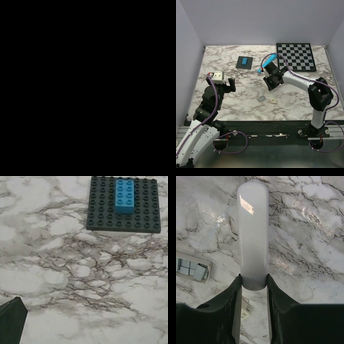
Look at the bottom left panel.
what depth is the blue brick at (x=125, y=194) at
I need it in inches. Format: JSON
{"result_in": 19.9}
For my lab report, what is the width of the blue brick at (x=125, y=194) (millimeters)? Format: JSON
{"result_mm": 33}
